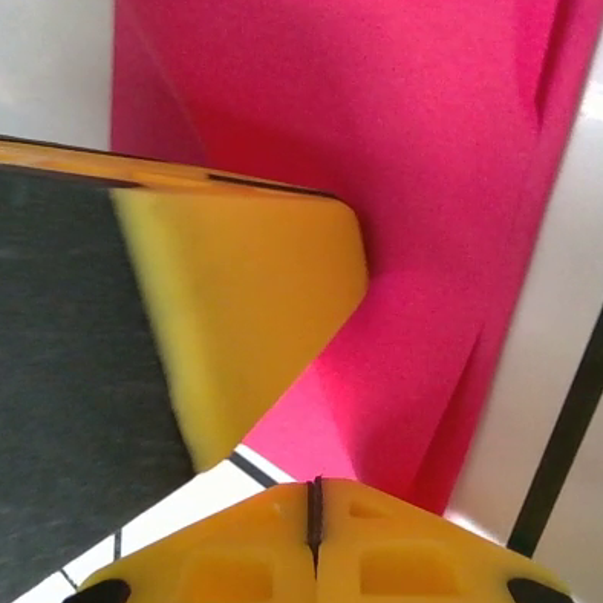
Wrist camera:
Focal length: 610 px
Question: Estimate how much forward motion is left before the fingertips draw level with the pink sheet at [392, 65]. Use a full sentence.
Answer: Along the gripper's pointing direction, the pink sheet at [392, 65] lies ahead of the fingertips by 2 cm.

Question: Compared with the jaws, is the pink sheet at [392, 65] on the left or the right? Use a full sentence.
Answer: Measured against the claw, the pink sheet at [392, 65] lies right.

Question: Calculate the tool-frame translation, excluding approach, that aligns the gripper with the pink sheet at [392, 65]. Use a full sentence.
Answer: Aligning the claw with the pink sheet at [392, 65] in gripper coordinates takes 1 cm right and 6 cm up.

